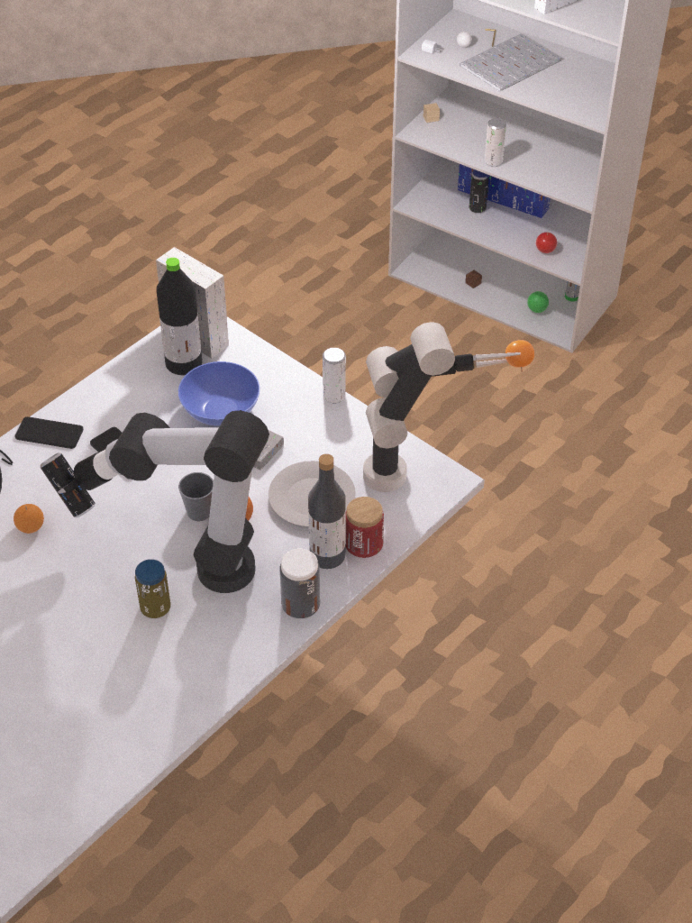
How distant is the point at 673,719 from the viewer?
3.611m

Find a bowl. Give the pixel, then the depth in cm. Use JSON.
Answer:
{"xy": [218, 391], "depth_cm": 342.4}

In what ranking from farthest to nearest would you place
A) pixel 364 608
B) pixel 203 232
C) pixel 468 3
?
pixel 203 232, pixel 468 3, pixel 364 608

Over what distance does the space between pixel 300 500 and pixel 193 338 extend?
0.491 m

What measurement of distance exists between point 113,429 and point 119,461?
46.8 cm

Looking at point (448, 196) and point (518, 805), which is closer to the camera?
point (518, 805)

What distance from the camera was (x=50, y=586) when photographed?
305.3 centimetres

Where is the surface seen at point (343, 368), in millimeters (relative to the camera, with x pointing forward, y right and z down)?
(3338, -5, -212)

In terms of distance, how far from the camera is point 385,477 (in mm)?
3211

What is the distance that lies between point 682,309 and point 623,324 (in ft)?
0.670

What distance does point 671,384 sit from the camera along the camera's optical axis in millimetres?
4394

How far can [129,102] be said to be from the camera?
5.368 meters

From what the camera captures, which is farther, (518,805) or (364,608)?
(364,608)

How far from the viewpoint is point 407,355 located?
300.8 centimetres

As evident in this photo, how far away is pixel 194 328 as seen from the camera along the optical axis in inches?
133.35

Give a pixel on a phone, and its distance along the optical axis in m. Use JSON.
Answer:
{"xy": [49, 433], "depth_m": 3.334}

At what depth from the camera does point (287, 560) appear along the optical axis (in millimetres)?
2923

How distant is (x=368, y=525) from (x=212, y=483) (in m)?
0.360

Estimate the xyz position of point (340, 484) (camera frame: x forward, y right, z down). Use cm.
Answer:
(323.0, -1.3, 5.1)
